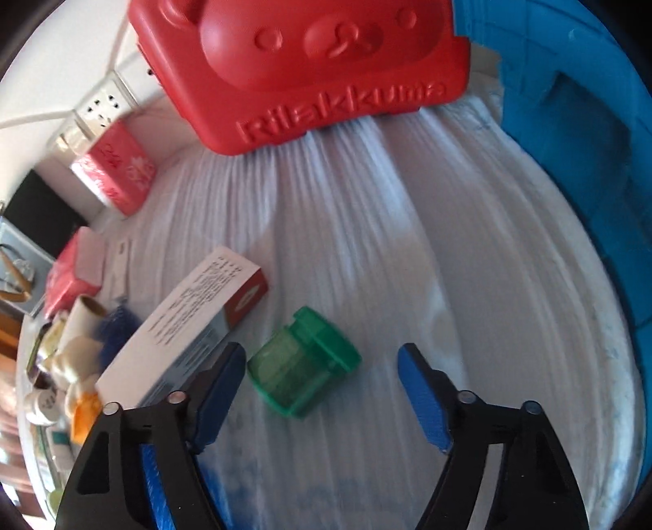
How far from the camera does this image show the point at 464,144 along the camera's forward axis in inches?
6.61

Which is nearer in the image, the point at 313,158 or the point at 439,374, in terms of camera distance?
the point at 439,374

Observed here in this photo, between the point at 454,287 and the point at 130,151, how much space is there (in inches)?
14.25

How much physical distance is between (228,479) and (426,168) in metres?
0.25

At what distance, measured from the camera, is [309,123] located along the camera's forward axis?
171mm

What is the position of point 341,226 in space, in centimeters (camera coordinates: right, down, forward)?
(1.2, -3.1, 15.7)

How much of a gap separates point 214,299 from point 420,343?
0.11m

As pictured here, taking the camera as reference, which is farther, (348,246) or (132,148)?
(132,148)

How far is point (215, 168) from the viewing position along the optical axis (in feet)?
0.73

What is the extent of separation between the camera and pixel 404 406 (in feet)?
0.34

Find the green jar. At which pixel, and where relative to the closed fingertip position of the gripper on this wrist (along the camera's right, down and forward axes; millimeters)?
(304, 363), offset (-9, 3, -21)

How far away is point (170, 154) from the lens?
27.2 centimetres

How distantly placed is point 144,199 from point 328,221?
0.795 ft

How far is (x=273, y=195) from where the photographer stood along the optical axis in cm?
18.2

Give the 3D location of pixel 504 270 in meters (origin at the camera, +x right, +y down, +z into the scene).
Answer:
(0.107, -0.003, 0.120)

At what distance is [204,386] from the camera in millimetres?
76

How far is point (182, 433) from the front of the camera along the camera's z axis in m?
0.05
